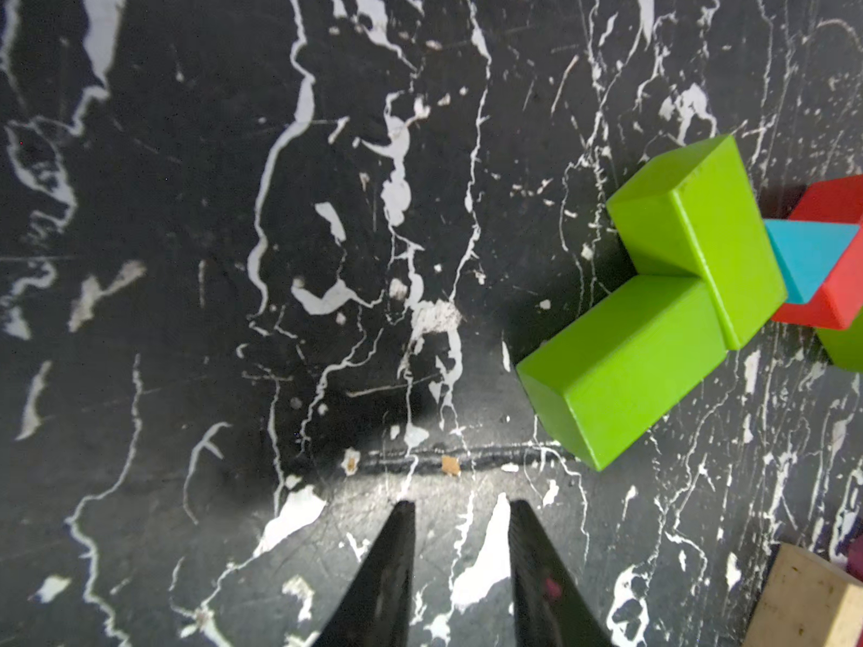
Operator: Measure how far the teal triangle is from the gripper's fingertips. Report lengths in centimeters. Format: JSON
Robot: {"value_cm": 14.6}
Operator: Determine the lateral and vertical displacement of the end effector required to align it with the green block seen at (682, 210) in the tool frame. Report lengths in centimeters. Format: JSON Positive means right and down.
Robot: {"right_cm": 6.4, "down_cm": -6.6}
Operator: Along the gripper's forward direction, how far do the fingertips have left to the green block seen at (682, 210)? Report lengths in centimeters. Format: JSON
Robot: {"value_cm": 4.6}
